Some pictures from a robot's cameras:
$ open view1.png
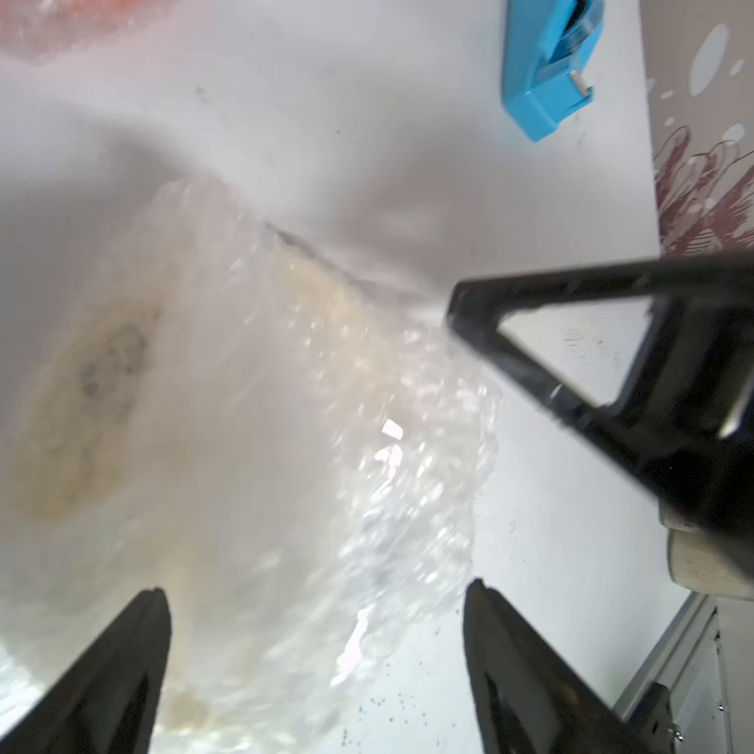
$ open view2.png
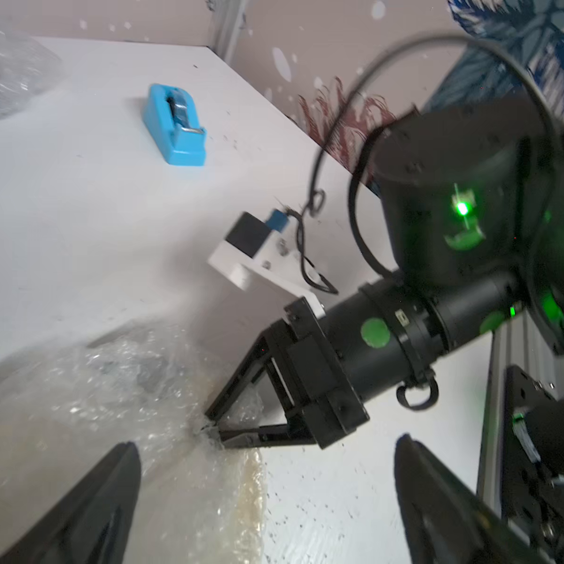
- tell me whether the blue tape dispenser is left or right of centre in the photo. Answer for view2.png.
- Left
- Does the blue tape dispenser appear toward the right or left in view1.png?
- Right
